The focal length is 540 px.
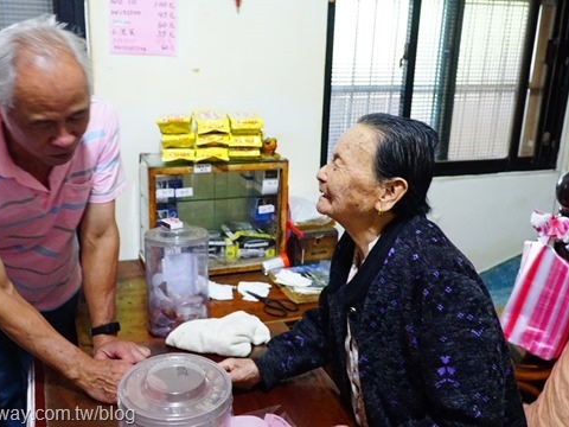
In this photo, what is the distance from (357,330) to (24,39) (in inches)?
34.2

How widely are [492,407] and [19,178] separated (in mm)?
1091

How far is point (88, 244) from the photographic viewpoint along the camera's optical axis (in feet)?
4.83

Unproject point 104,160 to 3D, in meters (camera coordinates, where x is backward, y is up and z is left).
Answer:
(-1.42, 0.14, 0.48)

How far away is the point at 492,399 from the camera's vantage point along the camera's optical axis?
925 millimetres

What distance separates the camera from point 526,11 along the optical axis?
9.09 feet

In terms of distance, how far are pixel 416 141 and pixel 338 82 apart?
57.8 inches

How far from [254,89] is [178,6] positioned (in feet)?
1.43

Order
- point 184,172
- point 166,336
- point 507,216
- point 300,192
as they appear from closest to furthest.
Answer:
point 166,336 → point 184,172 → point 300,192 → point 507,216

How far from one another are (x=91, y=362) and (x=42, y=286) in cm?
44

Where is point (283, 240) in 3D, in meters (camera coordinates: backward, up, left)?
(-2.09, -0.10, 0.00)

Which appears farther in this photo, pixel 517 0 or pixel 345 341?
pixel 517 0

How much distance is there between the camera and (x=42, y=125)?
104cm

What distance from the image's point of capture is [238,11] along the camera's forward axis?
6.92 feet

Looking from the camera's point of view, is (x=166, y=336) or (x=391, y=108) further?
(x=391, y=108)

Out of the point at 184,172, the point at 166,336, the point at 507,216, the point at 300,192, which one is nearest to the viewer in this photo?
the point at 166,336

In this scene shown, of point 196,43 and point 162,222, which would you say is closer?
point 162,222

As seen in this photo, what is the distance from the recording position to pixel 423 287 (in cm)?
98

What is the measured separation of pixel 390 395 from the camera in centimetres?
105

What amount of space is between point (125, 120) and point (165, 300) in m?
0.87

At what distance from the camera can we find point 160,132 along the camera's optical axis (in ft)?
6.46

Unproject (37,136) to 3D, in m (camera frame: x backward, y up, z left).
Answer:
(-1.07, 0.15, 0.50)

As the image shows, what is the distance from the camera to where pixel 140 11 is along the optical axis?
1.95 m
